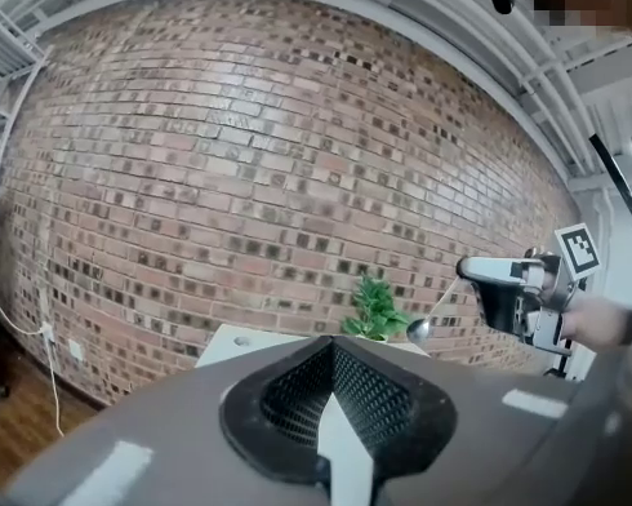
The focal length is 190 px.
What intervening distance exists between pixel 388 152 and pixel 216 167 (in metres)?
0.657

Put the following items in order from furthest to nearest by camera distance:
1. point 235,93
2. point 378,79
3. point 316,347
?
point 378,79, point 235,93, point 316,347

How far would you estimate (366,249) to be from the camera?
718 mm

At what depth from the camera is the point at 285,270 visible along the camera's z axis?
67.2cm

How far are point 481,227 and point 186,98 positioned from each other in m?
1.475

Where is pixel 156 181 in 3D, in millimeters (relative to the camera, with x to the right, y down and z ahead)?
(-568, -248, 566)

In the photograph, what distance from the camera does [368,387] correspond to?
0.075 m

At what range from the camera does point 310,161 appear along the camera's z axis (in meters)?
0.655

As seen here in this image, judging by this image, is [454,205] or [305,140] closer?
[305,140]

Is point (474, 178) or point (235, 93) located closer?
point (235, 93)

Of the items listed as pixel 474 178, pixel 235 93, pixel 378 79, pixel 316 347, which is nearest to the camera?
pixel 316 347

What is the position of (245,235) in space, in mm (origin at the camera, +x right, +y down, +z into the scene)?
(-237, -58, 640)

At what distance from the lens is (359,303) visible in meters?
0.729

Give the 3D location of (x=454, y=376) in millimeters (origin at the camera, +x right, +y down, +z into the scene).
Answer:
(55, 51, 61)

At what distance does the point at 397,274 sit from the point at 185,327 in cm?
84.2

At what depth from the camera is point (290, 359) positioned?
0.276ft

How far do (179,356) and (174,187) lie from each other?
62.5 cm

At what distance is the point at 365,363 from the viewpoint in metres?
0.079

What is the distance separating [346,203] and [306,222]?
16.4 cm

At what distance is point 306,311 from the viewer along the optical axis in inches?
27.43

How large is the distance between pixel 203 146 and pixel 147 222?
0.332 metres

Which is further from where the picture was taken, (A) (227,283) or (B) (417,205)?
(B) (417,205)

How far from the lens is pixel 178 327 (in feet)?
2.034
